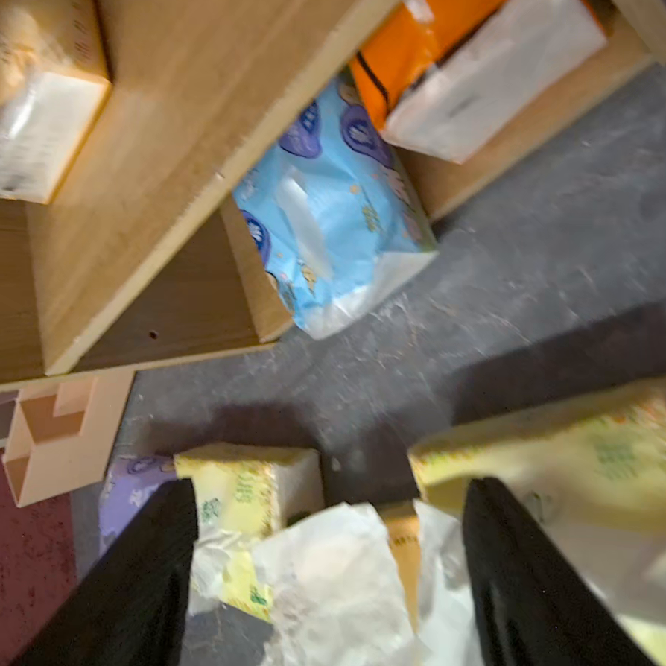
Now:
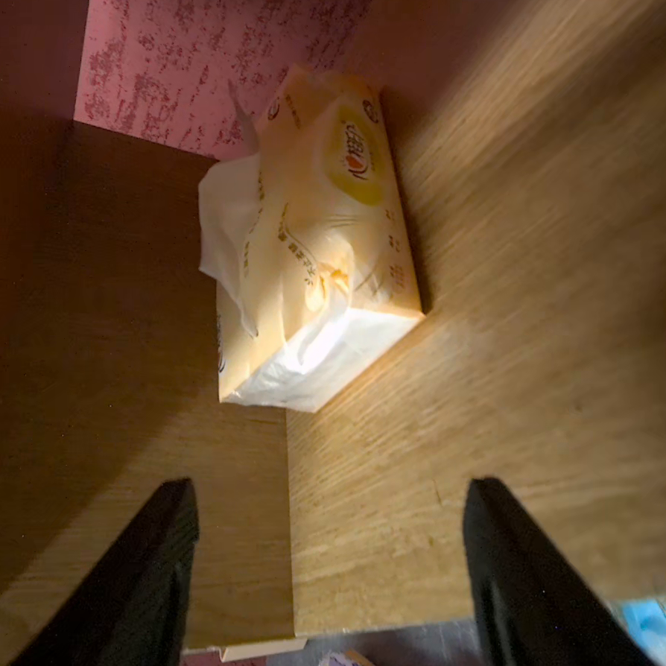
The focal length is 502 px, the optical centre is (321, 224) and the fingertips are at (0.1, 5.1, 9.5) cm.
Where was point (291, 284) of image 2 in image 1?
out of view
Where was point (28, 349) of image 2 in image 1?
out of view
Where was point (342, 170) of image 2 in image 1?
out of view
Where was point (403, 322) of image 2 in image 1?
[93, 88]
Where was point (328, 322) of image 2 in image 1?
[25, 90]
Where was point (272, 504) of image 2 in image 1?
[17, 290]
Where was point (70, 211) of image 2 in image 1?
out of view
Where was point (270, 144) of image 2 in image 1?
out of view
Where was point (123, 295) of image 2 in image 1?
out of view
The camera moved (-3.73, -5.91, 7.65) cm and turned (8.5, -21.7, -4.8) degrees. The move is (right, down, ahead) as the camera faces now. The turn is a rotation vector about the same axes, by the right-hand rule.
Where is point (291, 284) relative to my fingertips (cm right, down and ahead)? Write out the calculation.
In image 1: out of view, so can't triangulate
Depth ≈ 18.7 cm
Right of the camera = (x − centre x) × depth / focal length = (291 − 321) × 18.7 / 502 = -1.1 cm
Down from the camera = (y − centre y) × depth / focal length = (284 − 224) × 18.7 / 502 = 2.2 cm
Offset = (right, down, depth) − fingertips = (-1.1, 2.2, 18.7) − (0.1, 5.1, 9.5) = (-1.2, -2.9, 9.2) cm
Is that point where the fingertips would close? no
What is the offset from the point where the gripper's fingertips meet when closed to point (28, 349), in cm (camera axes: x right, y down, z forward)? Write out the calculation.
In image 1: out of view, so can't triangulate
Depth ≈ 24.1 cm
Right of the camera ≈ -14.1 cm
Down from the camera ≈ 5.6 cm
Offset = (right, down, depth) − fingertips = (-14.1, 5.6, 24.1) − (0.1, 5.1, 9.5) = (-14.2, 0.5, 14.6) cm
Is that point where the fingertips would close? no
